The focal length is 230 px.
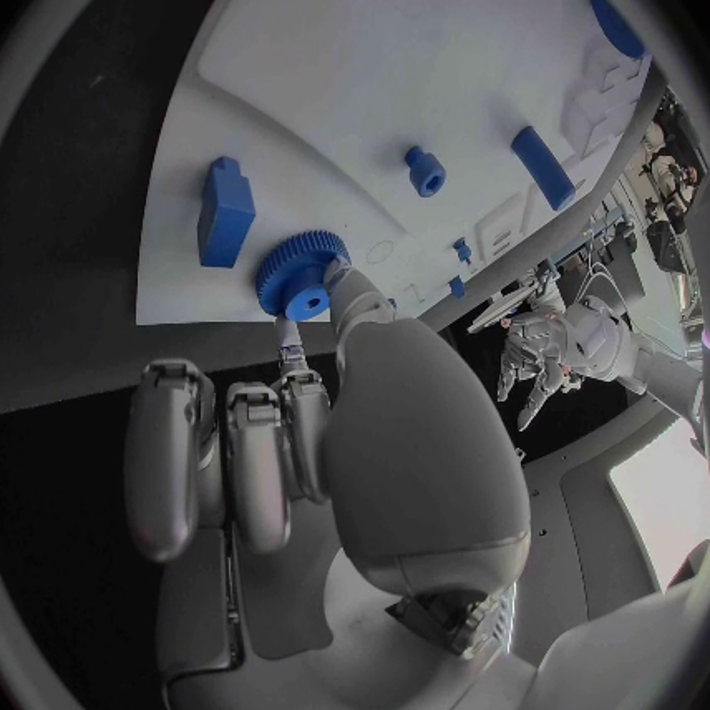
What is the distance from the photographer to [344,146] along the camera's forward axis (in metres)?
0.067

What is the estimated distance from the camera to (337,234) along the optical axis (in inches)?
4.85

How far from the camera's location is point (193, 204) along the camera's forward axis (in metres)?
0.065

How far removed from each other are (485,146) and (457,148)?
0.069 feet

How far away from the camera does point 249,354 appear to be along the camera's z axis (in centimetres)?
21.6

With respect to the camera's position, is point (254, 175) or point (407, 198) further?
point (407, 198)

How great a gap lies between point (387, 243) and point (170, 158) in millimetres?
136

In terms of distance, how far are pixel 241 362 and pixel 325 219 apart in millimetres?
167

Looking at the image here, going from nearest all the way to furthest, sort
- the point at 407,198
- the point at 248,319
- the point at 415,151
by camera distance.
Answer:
the point at 415,151 → the point at 407,198 → the point at 248,319

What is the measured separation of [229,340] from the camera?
174 mm

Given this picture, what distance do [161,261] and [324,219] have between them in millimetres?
82

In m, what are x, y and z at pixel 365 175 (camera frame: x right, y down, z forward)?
(0.005, -0.060, 0.082)

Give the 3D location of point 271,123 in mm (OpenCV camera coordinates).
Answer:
(-27, -62, 56)

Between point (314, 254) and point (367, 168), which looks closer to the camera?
point (367, 168)

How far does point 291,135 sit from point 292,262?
0.052 m

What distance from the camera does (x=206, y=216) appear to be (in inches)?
2.18

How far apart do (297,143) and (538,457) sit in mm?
3481

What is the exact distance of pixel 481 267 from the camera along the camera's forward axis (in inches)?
12.27

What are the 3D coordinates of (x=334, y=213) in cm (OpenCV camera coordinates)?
(-1.0, -5.9, 10.7)

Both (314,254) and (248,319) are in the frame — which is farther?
(248,319)

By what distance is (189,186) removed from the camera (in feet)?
0.193

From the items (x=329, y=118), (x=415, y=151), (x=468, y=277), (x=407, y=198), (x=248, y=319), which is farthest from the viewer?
(x=468, y=277)

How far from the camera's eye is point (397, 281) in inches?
8.69
